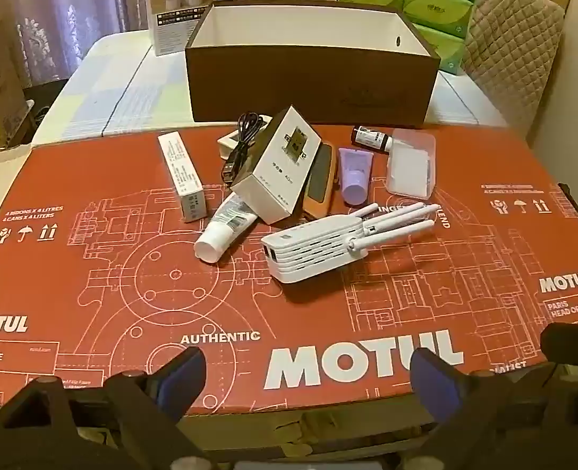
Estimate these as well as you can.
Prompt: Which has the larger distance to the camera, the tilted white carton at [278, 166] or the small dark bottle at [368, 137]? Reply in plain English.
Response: I'd go with the small dark bottle.

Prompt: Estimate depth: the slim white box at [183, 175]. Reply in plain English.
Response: It's roughly 41.7 cm from the lens.

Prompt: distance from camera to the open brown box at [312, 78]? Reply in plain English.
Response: Estimated at 50.6 cm.

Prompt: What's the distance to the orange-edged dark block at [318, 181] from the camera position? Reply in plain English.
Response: About 44.8 cm from the camera.

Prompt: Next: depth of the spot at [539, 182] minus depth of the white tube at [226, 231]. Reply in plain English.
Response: By about 11.5 cm.

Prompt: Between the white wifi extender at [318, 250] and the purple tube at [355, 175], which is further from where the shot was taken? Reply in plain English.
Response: I think the purple tube.

